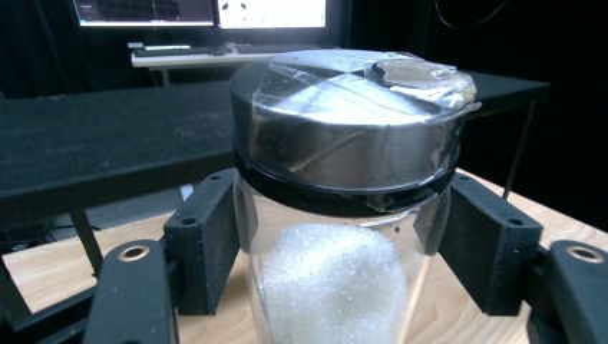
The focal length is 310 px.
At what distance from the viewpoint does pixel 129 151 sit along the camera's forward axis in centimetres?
18.4

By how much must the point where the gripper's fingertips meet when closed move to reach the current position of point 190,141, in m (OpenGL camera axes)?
(-0.082, 0.027, -0.085)

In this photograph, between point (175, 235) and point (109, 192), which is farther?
point (109, 192)

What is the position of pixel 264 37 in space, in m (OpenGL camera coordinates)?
(-0.269, 0.914, -2.110)

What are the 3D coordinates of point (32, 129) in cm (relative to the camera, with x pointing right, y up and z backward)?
(-19.3, 3.0, -21.9)

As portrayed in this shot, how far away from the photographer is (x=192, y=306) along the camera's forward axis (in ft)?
0.240

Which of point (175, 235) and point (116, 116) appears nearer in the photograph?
point (175, 235)

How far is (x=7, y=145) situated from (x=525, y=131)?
46.5 centimetres

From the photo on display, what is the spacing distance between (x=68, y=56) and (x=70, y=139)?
6.742 feet

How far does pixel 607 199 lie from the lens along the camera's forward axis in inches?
34.24

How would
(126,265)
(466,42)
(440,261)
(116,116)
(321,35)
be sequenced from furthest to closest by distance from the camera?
1. (321,35)
2. (466,42)
3. (440,261)
4. (116,116)
5. (126,265)

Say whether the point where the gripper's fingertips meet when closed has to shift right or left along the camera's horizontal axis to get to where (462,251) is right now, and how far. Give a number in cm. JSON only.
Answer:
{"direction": "right", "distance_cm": 3.3}

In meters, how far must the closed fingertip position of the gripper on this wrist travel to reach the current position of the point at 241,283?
0.253

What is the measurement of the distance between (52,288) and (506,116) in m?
1.244

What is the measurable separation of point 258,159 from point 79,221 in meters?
0.350

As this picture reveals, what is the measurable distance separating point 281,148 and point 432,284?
1.072 feet

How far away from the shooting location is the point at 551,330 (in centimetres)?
6.0

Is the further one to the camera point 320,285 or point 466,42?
point 466,42

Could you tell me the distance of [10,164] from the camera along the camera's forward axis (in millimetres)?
169

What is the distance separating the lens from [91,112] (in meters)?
0.256

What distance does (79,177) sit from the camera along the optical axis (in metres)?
0.155

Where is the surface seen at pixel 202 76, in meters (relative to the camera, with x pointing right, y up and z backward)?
(-0.640, 0.606, -1.964)

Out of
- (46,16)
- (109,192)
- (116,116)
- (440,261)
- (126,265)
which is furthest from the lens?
(46,16)

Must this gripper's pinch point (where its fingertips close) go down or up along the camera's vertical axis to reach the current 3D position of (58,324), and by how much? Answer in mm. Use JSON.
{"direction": "down", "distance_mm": 22}

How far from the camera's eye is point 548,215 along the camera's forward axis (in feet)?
1.449

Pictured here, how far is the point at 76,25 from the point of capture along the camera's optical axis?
156.7cm

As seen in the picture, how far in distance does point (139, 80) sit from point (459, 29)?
1.789m
